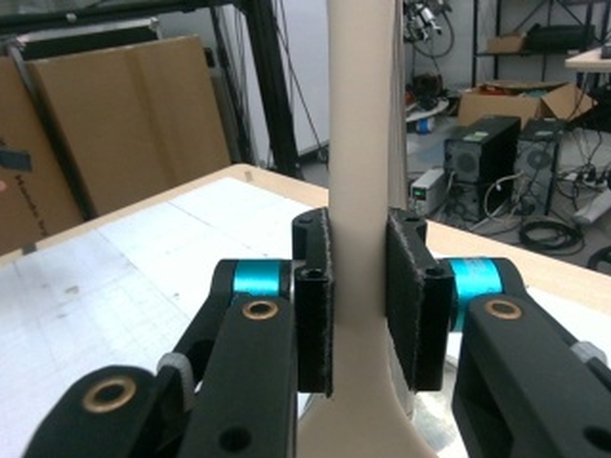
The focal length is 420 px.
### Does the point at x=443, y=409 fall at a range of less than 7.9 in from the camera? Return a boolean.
False

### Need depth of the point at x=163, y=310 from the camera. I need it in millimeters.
468 mm

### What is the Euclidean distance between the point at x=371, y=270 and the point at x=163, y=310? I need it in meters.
0.418 m

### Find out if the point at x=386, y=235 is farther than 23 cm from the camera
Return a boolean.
False

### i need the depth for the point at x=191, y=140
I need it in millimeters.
2132 mm

